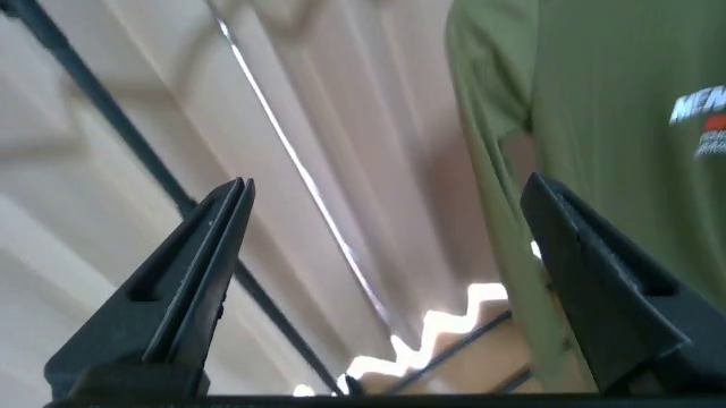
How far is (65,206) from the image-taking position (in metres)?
0.564

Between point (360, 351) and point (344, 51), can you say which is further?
point (360, 351)

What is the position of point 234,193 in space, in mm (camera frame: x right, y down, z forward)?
(-44, -2, 133)

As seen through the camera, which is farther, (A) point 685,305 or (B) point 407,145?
(B) point 407,145

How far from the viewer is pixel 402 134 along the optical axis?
744 millimetres

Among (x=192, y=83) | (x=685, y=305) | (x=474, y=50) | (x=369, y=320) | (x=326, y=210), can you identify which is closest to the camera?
(x=685, y=305)

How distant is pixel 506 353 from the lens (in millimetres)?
1000

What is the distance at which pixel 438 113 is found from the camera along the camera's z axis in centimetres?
75.6

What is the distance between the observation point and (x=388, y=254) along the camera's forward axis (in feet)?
2.954

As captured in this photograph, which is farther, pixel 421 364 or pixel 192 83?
pixel 421 364

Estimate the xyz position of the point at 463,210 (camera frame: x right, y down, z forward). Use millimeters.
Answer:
(267, 27, 907)

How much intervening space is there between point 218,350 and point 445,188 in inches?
26.20

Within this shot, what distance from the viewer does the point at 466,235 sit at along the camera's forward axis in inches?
37.57

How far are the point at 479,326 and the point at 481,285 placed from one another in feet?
0.414

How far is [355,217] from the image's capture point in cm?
74.9

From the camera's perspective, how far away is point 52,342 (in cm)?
70.7

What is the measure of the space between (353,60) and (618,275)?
590 millimetres

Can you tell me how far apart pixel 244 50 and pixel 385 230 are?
496 mm

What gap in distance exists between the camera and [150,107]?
550 millimetres

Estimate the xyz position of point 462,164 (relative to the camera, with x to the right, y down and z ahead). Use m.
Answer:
(0.243, -0.079, 0.835)

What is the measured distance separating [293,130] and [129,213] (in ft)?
1.033

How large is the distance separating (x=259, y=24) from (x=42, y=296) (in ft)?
2.069

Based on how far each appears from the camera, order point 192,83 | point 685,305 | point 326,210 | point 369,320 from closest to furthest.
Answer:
point 685,305
point 192,83
point 326,210
point 369,320
